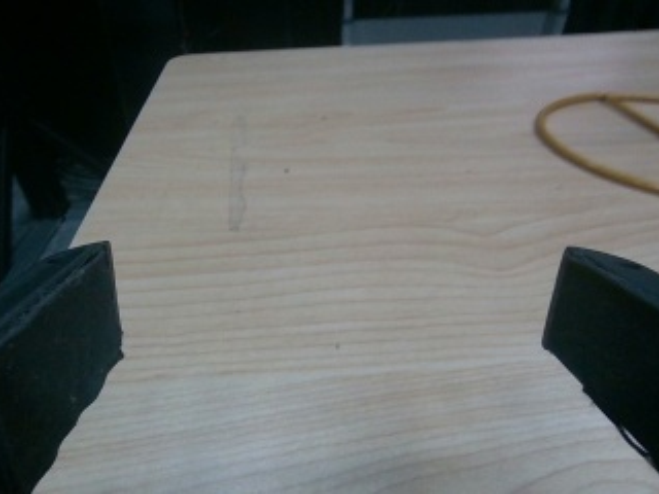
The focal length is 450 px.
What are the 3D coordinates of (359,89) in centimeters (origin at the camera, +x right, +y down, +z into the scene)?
(2.5, -13.8, 39.5)

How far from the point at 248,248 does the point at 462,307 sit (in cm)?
9.9

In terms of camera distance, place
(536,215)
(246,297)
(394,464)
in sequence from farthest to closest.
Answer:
(536,215)
(246,297)
(394,464)

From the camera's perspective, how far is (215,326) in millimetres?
171

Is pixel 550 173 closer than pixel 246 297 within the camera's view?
No

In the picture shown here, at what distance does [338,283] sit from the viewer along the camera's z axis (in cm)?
19.3

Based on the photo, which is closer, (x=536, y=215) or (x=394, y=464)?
(x=394, y=464)

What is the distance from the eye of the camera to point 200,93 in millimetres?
390

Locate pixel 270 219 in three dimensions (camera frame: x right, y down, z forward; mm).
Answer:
(-31, -14, 232)

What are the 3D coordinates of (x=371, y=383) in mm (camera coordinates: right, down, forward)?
(14, 46, 153)

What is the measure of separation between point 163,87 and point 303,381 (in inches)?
13.76

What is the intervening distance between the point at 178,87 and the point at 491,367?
36.6 centimetres

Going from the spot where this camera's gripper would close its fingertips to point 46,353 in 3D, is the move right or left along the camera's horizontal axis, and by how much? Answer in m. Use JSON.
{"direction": "left", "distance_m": 0.042}

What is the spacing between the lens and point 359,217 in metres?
0.23

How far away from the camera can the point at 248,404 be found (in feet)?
0.47

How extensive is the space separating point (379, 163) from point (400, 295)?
119mm

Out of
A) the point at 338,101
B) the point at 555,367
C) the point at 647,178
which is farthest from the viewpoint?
the point at 338,101

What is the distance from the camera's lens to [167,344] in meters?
0.16

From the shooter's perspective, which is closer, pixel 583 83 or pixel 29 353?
pixel 29 353

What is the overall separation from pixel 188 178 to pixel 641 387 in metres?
0.24

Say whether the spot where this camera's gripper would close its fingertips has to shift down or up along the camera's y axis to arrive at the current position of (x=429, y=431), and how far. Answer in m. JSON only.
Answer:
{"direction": "down", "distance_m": 0.049}

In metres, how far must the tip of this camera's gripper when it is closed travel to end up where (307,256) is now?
0.09

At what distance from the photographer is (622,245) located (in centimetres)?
21.8

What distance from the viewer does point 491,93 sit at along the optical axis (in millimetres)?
382

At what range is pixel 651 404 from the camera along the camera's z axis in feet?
0.24

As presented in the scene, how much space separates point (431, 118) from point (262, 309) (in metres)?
0.23

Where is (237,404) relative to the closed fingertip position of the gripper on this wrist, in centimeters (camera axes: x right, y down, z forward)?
(-3.0, 4.4, 3.1)
